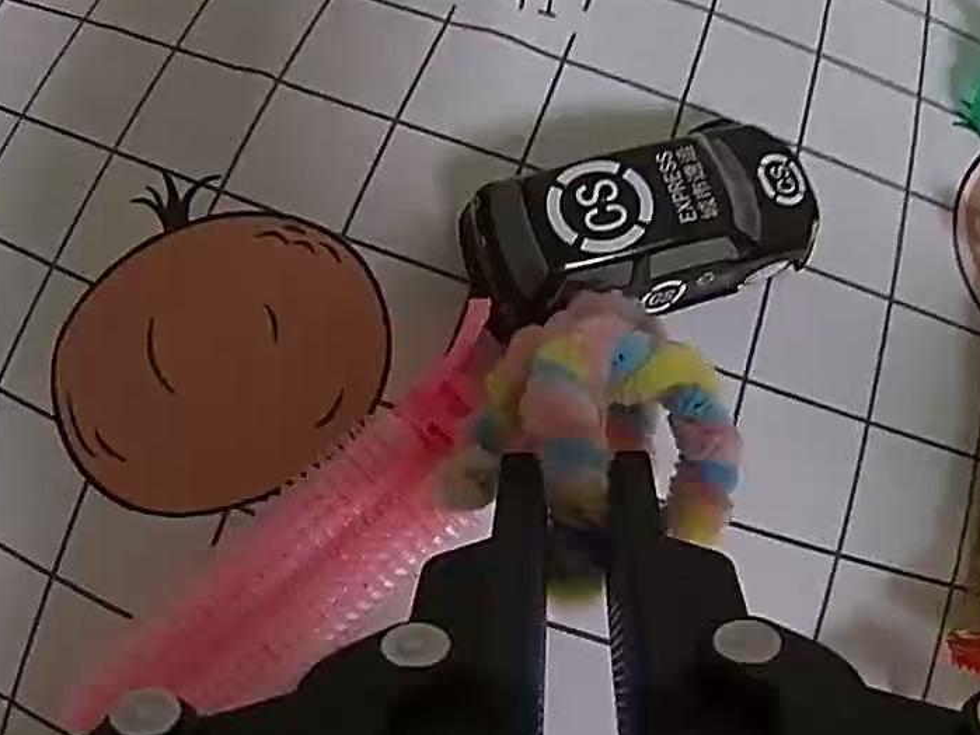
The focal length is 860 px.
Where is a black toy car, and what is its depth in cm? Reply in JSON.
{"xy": [679, 220], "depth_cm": 15.4}
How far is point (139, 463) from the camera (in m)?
0.15
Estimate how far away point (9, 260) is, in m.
0.16
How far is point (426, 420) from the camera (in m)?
0.14
